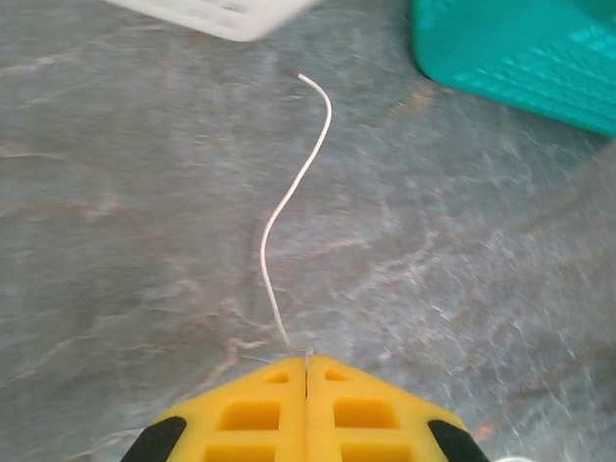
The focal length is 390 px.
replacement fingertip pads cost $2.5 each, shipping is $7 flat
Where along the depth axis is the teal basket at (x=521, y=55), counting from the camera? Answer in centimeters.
15.8 cm
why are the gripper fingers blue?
they're not, they're yellow
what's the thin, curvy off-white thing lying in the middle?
a piece of wire or cord
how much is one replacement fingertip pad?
Each replacement fingertip pad costs $2.5.
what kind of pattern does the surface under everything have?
marble-like veining
